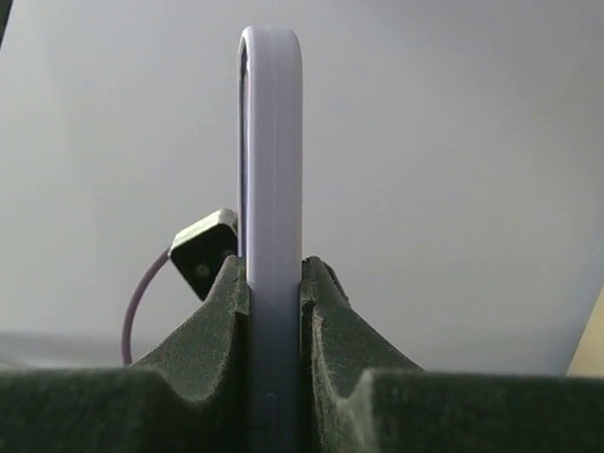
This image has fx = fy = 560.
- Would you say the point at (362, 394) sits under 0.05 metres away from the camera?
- yes
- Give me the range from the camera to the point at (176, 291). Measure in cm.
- approx. 83.4 centimetres
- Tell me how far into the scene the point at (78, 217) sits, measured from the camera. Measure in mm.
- approx. 835 millimetres
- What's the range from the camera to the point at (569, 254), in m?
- approx. 0.734 metres
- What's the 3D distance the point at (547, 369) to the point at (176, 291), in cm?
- approx. 52.8 centimetres
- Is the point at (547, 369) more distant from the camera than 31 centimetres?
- yes
